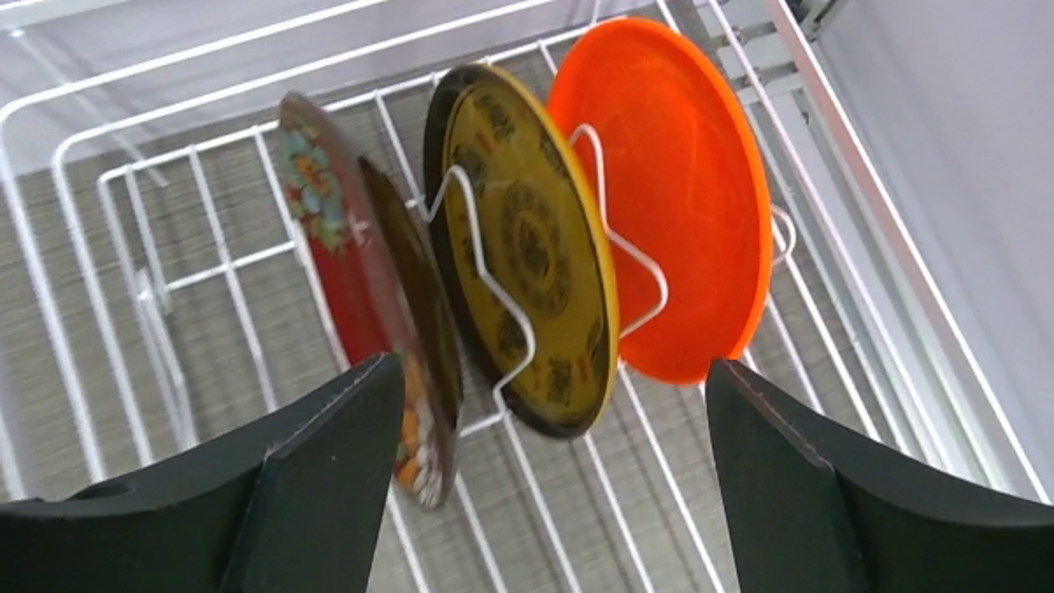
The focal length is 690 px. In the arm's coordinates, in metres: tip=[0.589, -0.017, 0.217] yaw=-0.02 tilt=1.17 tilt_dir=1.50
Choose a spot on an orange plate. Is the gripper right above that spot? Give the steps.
Orange plate: at (684, 167)
Spot straight below the gripper: (513, 438)
Error right in the image ~ 0.055 m
Error up in the image ~ 0.089 m
Image right, in the arm's axes = (cos(yaw), sin(yaw)) = (cos(-0.02), sin(-0.02)) = (1.000, -0.020)
Image up, in the arm's axes = (-sin(yaw), cos(yaw)) = (0.020, 1.000)
Move = error right * image right + error up * image up = 0.055 * (1.000, -0.020) + 0.089 * (0.020, 1.000) = (0.057, 0.088) m
New position = tip + move = (0.589, -0.017) + (0.057, 0.088) = (0.646, 0.071) m
Distance to move = sqrt(0.057**2 + 0.088**2) = 0.105 m
Lined up (within 0.02 m)? 0.105 >= 0.02, so no
